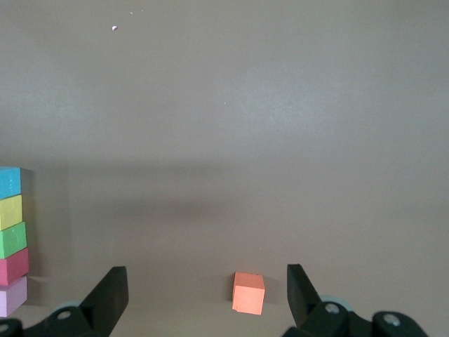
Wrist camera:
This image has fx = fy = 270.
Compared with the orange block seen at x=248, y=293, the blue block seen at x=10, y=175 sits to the left in the photo.
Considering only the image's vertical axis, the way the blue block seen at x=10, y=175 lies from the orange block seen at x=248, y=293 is up.
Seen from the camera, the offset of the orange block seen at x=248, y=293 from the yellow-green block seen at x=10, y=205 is 505 mm to the right, 182 mm down and 5 mm back.
